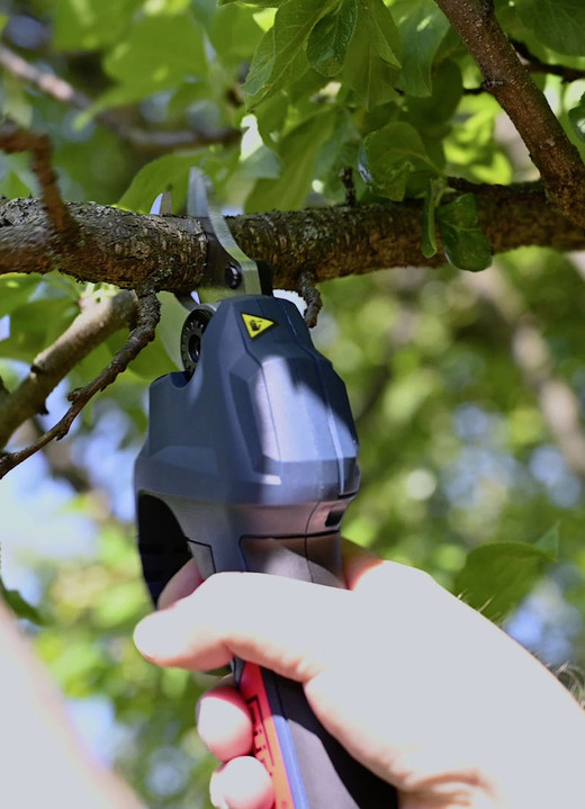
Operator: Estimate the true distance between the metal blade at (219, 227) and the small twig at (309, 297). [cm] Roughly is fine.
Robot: approx. 5 cm
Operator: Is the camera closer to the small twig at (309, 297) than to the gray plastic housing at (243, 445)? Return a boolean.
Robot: false
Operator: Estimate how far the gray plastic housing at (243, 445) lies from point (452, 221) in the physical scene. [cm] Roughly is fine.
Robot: approx. 16 cm
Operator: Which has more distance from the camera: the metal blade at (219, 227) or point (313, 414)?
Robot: the metal blade at (219, 227)
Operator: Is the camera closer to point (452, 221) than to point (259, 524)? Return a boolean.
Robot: false
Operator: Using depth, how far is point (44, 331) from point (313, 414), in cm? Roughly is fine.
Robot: approx. 23 cm
